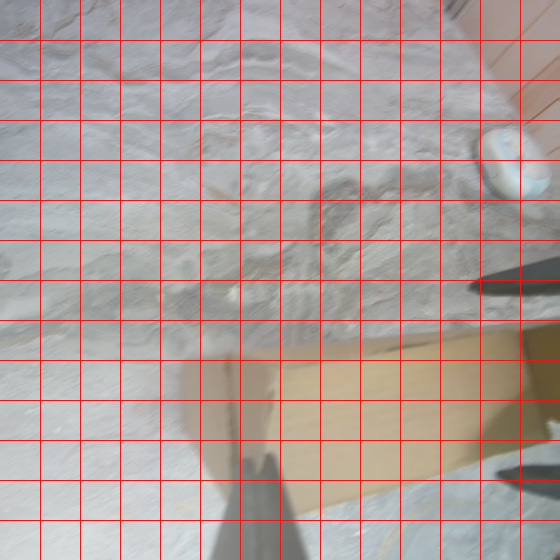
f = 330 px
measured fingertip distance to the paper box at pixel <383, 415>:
6.1 centimeters
